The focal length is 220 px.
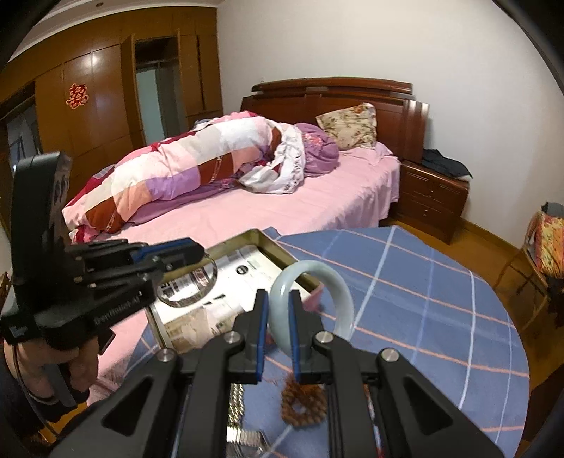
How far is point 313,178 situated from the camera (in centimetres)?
103.0

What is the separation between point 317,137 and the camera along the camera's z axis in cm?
106.5

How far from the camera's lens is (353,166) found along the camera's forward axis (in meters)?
1.18

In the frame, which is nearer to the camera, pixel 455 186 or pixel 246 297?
pixel 246 297

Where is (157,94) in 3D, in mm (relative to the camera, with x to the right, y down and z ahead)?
(-1838, -2276, 2427)

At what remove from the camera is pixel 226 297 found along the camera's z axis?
28.3 cm

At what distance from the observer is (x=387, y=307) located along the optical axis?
0.843 ft

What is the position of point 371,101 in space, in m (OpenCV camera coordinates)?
(0.745, -1.081, 1.298)

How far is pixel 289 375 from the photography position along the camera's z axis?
20.2 centimetres

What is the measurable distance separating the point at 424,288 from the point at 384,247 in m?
0.11

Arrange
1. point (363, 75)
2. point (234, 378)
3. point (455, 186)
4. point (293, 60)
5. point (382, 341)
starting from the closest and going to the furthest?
point (234, 378), point (382, 341), point (455, 186), point (363, 75), point (293, 60)

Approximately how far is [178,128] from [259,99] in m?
1.22

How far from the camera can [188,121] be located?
2351 mm

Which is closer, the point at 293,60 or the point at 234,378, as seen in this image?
the point at 234,378

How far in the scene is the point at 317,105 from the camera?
63.63 inches

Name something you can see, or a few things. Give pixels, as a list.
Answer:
- metal watch band (240,416)
- pale jade bangle (314,296)

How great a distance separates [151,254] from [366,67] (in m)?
2.06

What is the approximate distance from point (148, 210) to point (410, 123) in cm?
169.9
